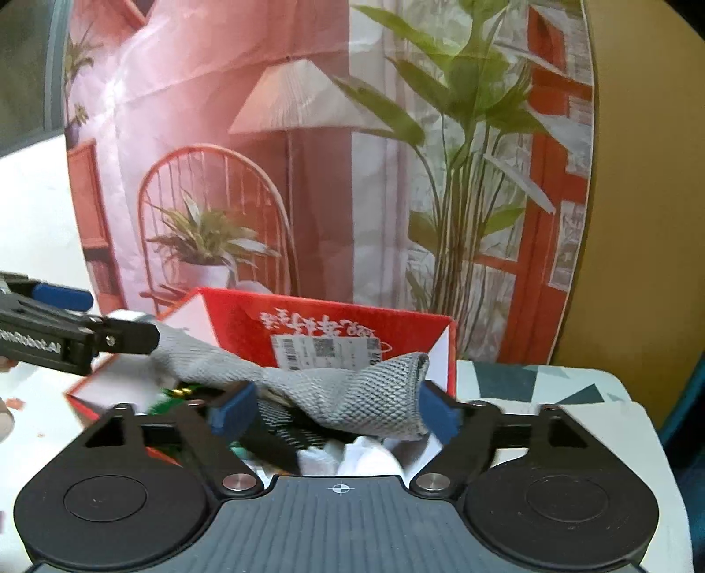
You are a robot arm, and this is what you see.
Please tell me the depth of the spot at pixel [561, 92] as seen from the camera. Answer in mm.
approximately 326 millimeters

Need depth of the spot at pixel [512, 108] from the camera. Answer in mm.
approximately 369 millimeters

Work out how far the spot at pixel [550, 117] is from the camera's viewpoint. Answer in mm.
approximately 354 millimeters

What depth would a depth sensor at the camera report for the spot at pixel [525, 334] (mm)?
approximately 518 millimeters

